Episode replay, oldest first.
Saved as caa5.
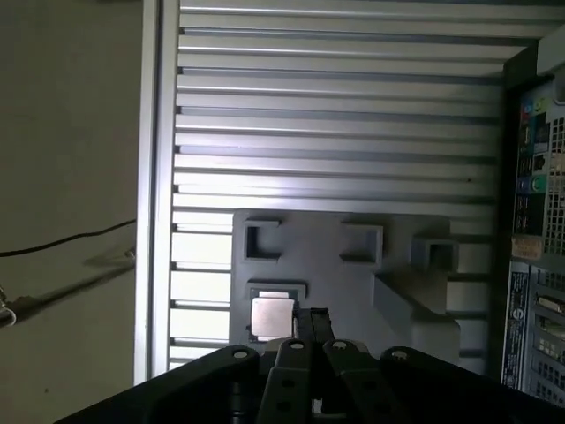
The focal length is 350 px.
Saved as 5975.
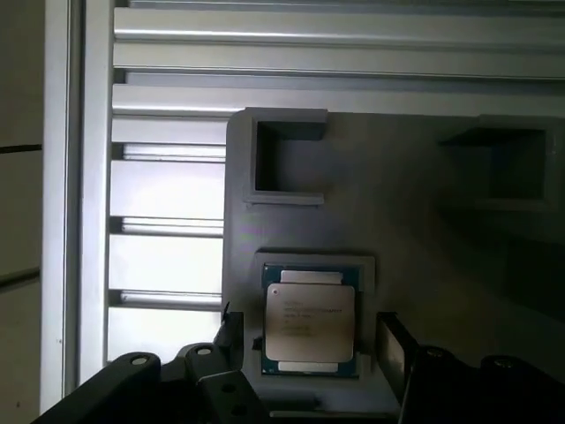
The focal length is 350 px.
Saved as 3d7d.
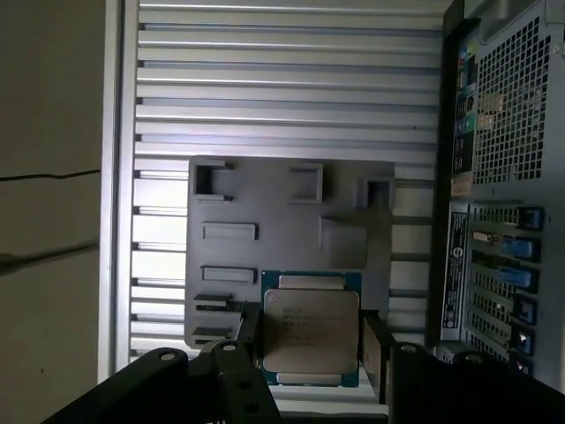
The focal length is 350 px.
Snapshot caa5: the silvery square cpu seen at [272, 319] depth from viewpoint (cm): 33.7
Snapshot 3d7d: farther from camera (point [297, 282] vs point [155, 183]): point [155, 183]
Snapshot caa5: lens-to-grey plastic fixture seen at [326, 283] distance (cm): 35.0
